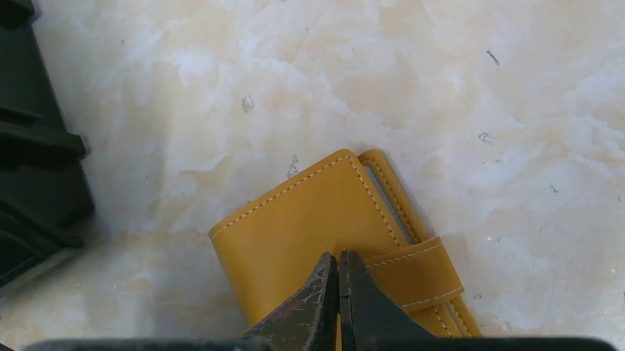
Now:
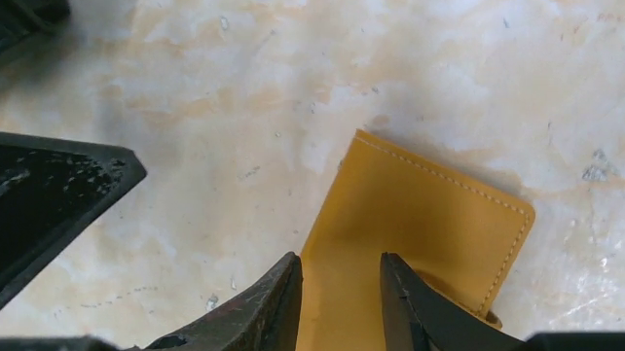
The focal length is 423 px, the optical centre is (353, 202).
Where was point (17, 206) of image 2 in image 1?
out of view
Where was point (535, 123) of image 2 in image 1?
[610, 294]
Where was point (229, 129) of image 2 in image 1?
hidden
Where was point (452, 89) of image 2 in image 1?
[508, 263]
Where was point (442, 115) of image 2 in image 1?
[502, 291]
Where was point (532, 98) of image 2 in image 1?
[599, 266]
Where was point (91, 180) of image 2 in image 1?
moved
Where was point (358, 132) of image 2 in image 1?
hidden
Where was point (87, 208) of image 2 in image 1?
moved
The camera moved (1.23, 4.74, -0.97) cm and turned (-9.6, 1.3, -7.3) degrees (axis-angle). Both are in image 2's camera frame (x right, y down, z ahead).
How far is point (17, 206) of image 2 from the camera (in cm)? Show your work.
Same point in image 1: out of view, so can't triangulate
Depth ≈ 12.3 cm
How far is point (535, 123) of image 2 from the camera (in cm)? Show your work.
Same point in image 1: (610, 294)
Lens distortion: small
With the camera's turn undone = (610, 294) rotated by (9.6, -1.3, 7.3) degrees = (581, 251)
Disparity in y = 251 − 123 = 128 px
Pixels from centre = 251 − 202 = 49 px
Depth = (focal length × move down − pixels from centre × move ahead) / disparity = (423 × 4.74 − 49 × (-0.97)) / 128 = (2005.02 − (-47.53)) / 128 = 2052.55 / 128 = 16.0 cm
